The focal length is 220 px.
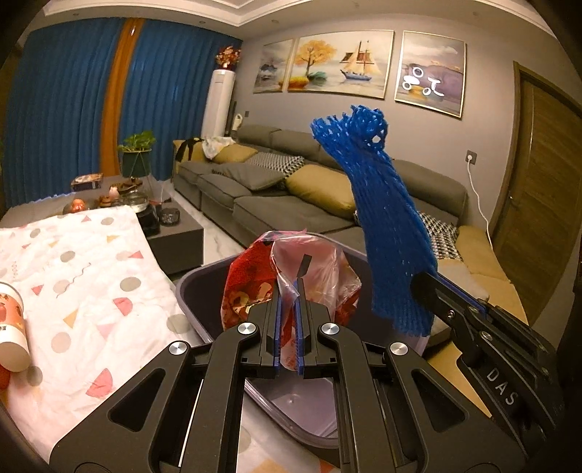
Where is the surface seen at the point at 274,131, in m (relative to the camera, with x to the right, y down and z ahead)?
(-0.152, -1.095, 2.241)

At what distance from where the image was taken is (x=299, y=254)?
12.5 cm

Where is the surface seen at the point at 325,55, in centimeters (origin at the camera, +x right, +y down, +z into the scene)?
(38.2, -184.1, 175.3)

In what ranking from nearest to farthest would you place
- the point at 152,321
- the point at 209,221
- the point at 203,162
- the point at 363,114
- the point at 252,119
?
1. the point at 363,114
2. the point at 152,321
3. the point at 209,221
4. the point at 203,162
5. the point at 252,119

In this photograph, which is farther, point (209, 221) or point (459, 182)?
point (209, 221)

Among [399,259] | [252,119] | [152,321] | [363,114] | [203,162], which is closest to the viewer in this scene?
[363,114]

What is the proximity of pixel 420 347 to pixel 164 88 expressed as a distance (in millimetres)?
3380

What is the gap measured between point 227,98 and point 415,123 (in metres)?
2.472

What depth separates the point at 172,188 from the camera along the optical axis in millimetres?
2475

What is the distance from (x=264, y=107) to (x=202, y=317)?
282.4 centimetres

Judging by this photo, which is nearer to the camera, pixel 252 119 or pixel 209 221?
pixel 209 221

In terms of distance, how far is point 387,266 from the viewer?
0.146 m

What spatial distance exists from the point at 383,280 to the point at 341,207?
1.312 metres

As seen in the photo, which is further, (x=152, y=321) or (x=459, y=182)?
(x=459, y=182)

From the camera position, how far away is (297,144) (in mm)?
1992

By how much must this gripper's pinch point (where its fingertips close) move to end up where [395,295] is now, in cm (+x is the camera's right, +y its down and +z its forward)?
(7.9, 1.2, 1.5)

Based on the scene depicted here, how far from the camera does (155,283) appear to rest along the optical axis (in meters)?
0.251

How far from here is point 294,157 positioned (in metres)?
1.846

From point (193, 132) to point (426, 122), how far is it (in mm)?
2954

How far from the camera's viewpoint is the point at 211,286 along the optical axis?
243 millimetres

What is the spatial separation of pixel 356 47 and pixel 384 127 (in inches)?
90.19

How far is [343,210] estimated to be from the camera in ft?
4.647

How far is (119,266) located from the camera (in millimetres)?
256

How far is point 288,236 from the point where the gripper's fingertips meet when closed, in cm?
3.2

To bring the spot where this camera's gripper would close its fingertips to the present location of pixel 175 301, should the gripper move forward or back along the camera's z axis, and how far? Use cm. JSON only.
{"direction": "forward", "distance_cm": 10.5}

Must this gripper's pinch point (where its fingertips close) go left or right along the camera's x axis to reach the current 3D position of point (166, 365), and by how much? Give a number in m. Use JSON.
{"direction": "left", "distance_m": 0.040}

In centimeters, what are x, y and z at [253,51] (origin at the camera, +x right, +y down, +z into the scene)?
(-50.9, -264.5, 242.8)
